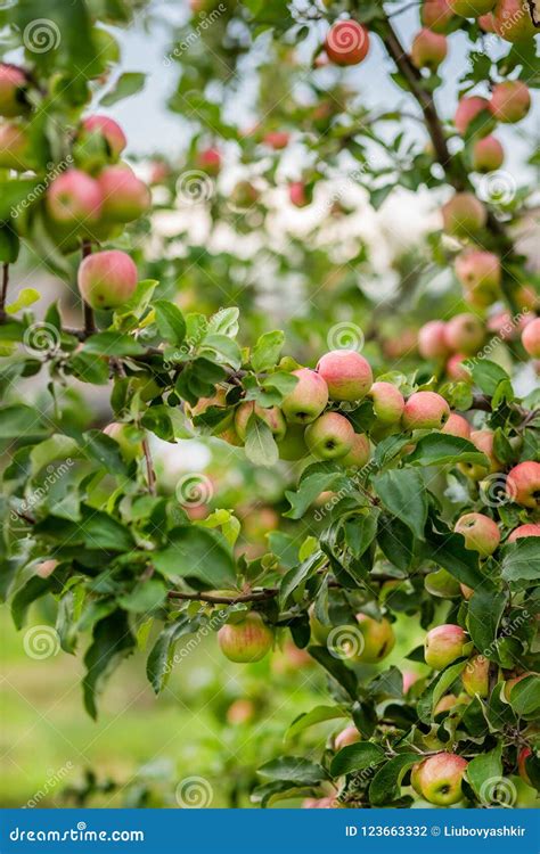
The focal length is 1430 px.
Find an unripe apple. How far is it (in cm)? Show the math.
Location: (107, 279)
Opposite edges: (83, 298), (131, 260)
Size in the image = √((131 - 83)² + (298 - 260)²) = 61 px
Real size ≈ 5.6 cm
Distance = focal length · real size / size in the image = 1430 · 5.6 / 61 = 131.3 cm
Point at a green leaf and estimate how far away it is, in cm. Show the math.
Location: (105, 655)
Opposite edges: (86, 708), (121, 610)
Size in the image = √((121 - 86)² + (708 - 610)²) = 104 px
Real size ≈ 8.8 cm
Distance = focal length · real size / size in the image = 1430 · 8.8 / 104 = 121.0 cm
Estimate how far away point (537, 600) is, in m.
1.397
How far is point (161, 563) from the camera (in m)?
1.200
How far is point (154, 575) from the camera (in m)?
1.232
